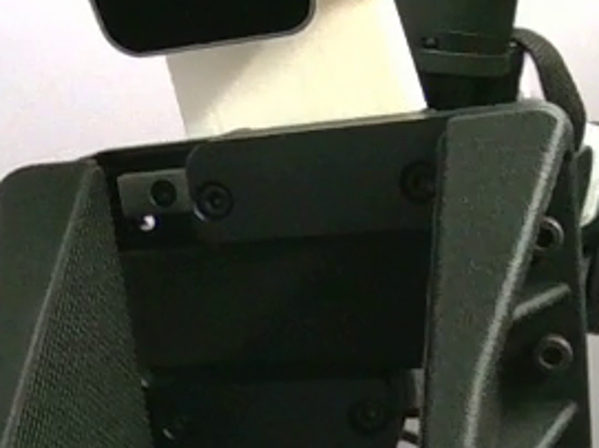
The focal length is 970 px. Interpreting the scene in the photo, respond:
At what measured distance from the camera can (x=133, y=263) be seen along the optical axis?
19.7cm

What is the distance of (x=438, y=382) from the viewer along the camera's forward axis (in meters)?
0.134

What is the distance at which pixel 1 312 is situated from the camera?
167 mm

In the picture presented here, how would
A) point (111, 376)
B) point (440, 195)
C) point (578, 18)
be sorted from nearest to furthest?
point (440, 195) → point (111, 376) → point (578, 18)

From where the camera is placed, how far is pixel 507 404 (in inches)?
6.40

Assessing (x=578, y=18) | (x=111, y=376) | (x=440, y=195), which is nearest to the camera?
(x=440, y=195)

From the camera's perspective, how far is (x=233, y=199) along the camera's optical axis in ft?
0.606

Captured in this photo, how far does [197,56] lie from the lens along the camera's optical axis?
0.192 meters

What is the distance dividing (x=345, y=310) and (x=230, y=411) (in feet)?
0.105

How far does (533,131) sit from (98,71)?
0.572 m

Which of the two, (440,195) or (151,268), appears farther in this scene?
(151,268)

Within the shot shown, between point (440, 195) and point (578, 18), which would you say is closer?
point (440, 195)

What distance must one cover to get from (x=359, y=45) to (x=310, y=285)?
0.048 m

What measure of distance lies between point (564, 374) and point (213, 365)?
71 millimetres

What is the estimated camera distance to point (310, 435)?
0.629 feet

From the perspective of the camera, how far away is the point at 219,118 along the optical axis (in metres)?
0.192

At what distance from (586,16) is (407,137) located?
1.877 ft

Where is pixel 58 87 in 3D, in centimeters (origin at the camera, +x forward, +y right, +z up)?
(69.5, -17.2, 9.7)

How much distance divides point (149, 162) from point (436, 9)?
91 millimetres

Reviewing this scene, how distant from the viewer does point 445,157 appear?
0.520 feet

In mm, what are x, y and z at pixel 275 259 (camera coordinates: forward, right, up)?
(191, -5, -7)

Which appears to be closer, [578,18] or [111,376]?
[111,376]

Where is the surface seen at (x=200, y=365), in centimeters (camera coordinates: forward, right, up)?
(19.7, -2.0, -2.9)
